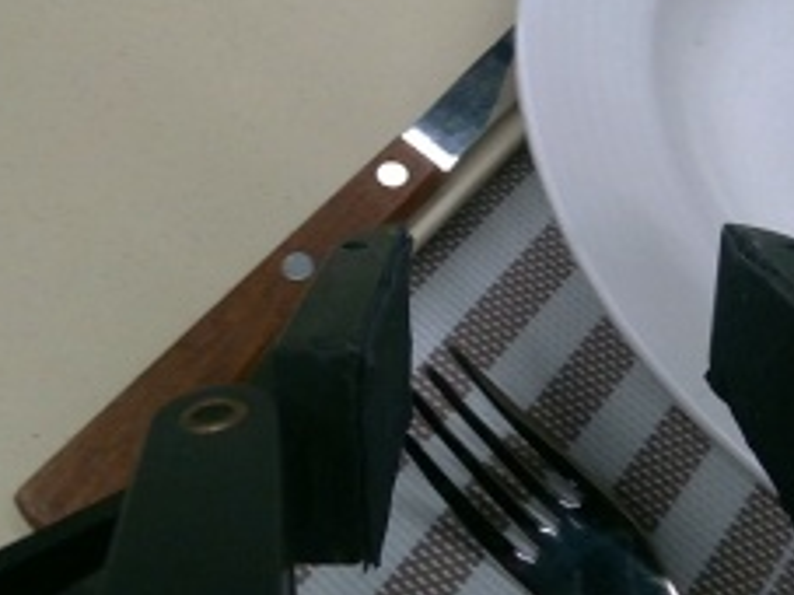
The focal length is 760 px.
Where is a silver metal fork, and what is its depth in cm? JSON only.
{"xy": [585, 565], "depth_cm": 14.2}
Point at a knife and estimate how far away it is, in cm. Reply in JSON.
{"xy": [466, 127], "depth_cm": 16.8}
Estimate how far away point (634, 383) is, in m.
0.16
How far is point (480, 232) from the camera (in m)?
0.17
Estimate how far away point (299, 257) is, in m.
0.15
